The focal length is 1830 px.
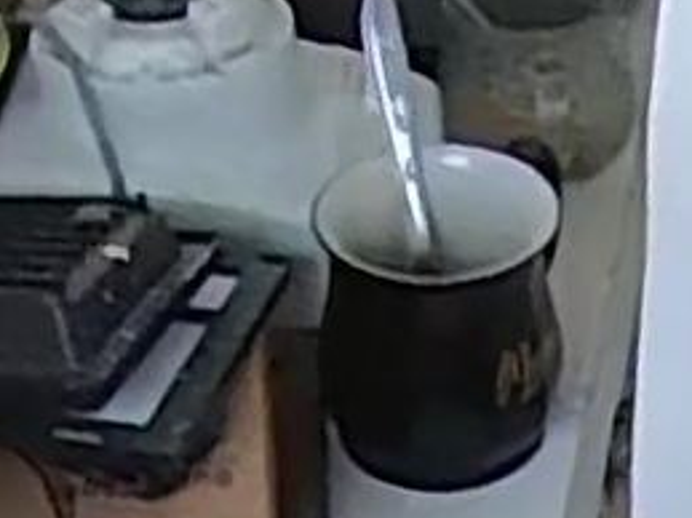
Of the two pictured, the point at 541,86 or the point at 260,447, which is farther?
the point at 541,86

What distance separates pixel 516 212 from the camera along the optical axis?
0.635m

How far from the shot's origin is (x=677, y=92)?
0.543 m

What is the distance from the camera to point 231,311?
24.37 inches

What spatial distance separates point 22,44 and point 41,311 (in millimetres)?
205

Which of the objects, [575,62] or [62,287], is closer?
[62,287]

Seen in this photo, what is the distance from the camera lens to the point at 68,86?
2.242 ft

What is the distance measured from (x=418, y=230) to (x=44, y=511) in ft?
0.568

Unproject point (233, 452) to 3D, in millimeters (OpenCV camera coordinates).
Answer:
(-35, 60, 562)

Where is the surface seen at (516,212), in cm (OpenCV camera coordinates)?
(5.9, -1.6, 63.5)

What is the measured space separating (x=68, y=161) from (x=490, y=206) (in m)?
0.160

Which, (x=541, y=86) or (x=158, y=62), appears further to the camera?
(x=541, y=86)

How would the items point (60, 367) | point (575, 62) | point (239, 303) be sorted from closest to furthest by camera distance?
1. point (60, 367)
2. point (239, 303)
3. point (575, 62)

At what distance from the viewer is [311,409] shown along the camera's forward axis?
2.109ft

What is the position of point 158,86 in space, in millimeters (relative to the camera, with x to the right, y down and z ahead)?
(-68, -63, 671)

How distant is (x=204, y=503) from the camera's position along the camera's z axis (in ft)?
1.782

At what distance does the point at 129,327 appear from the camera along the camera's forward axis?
548mm

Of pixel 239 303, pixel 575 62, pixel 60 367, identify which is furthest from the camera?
pixel 575 62

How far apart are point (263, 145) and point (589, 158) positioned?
0.574 ft

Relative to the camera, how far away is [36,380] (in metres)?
0.526

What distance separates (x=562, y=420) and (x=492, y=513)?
0.045 m

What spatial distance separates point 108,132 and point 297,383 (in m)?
0.116

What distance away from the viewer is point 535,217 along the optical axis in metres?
0.633
